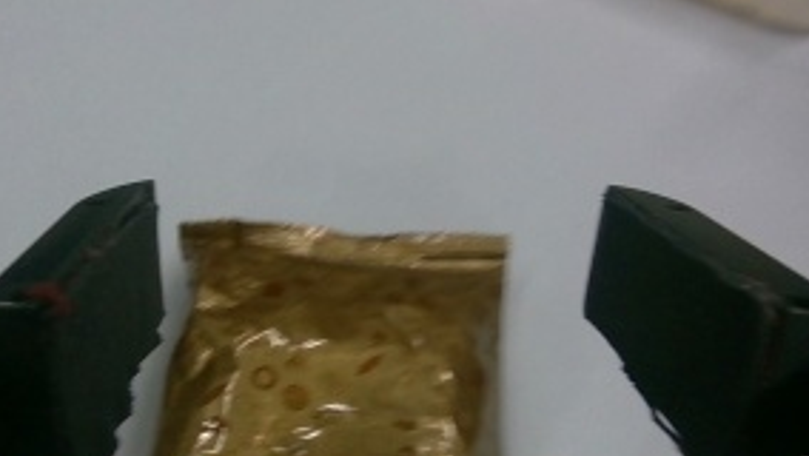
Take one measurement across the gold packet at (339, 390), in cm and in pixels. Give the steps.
True size ≈ 7.6 cm
Endpoints: (169, 381), (484, 398)
Size in pixels = sqrt((484 - 169)^2 + (398 - 381)^2) = 315 px
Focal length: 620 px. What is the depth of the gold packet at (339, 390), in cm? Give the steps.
Distance = focal length * true size / size in pixels = 620 * 7.6 / 315 = 15.0 cm
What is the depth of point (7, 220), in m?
0.20
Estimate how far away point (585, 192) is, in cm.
22.3
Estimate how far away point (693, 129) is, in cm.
24.7
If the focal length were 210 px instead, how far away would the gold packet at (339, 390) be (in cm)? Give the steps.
Distance = focal length * true size / size in pixels = 210 * 7.6 / 315 = 5.1 cm
